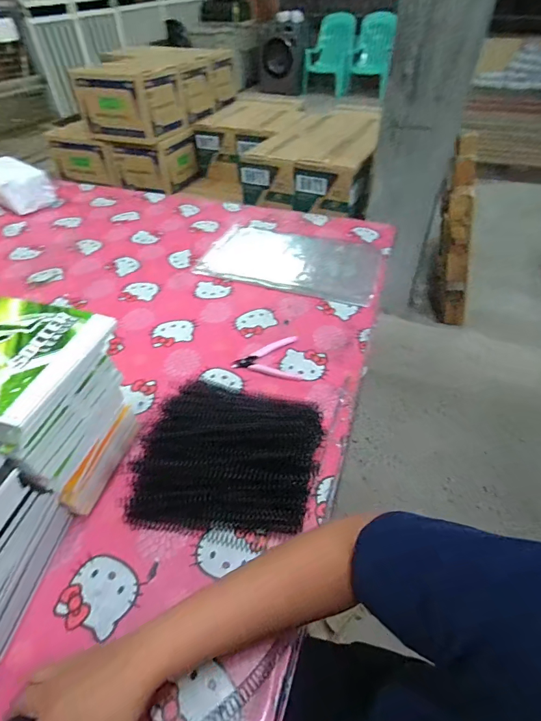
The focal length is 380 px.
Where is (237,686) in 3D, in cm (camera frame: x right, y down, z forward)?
(-3.2, 31.6, 36.9)

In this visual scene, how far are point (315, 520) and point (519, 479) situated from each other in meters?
1.22

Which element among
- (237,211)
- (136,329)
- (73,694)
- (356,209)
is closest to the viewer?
(73,694)

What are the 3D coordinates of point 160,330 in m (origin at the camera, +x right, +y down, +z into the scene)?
(-0.210, -0.058, 0.731)

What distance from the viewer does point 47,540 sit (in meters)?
0.44

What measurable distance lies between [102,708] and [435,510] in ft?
4.23

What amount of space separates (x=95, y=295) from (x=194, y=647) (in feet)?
2.27

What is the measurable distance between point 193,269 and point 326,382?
448 millimetres

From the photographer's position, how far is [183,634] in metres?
0.34

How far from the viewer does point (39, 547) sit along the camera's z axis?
424mm

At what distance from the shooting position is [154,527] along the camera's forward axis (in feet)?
1.54

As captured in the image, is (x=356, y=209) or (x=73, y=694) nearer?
(x=73, y=694)

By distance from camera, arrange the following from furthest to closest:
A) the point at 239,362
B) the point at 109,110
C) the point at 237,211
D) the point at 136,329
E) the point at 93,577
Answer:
the point at 109,110
the point at 237,211
the point at 136,329
the point at 239,362
the point at 93,577

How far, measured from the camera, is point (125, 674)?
31.7cm

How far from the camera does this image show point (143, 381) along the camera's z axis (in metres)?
0.65

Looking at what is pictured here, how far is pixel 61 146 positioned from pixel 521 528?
2.88m

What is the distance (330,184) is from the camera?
1.65m

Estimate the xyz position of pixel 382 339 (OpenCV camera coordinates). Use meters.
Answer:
(0.559, -0.106, 1.912)

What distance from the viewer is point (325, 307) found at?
30.42 inches

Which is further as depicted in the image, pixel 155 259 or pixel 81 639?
pixel 155 259

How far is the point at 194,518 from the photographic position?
471 mm

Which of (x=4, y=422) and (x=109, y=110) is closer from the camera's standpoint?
(x=4, y=422)

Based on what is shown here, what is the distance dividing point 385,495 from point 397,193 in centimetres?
124.6
